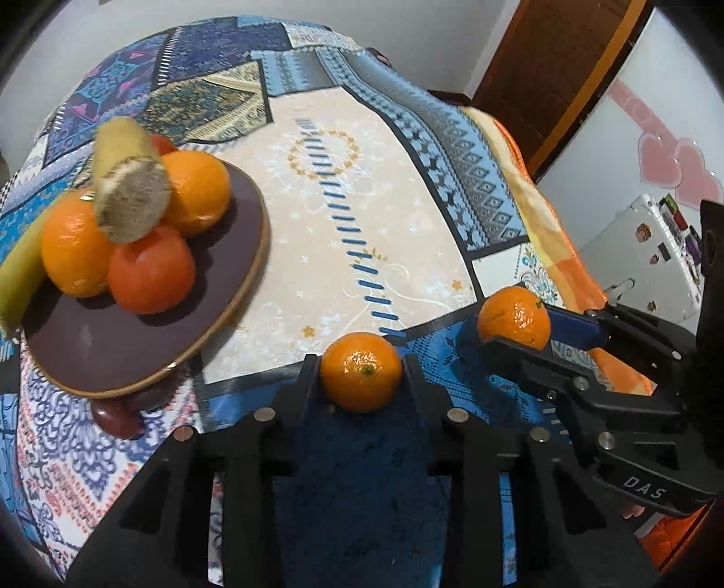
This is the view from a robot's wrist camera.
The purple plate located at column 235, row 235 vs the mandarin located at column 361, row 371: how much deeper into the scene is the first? 0.048 m
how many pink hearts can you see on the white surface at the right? there are two pink hearts.
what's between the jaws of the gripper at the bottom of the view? a small orange citrus fruit
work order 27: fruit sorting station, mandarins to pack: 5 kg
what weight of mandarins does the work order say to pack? it says to pack 5 kg of mandarins.
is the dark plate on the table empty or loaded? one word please loaded
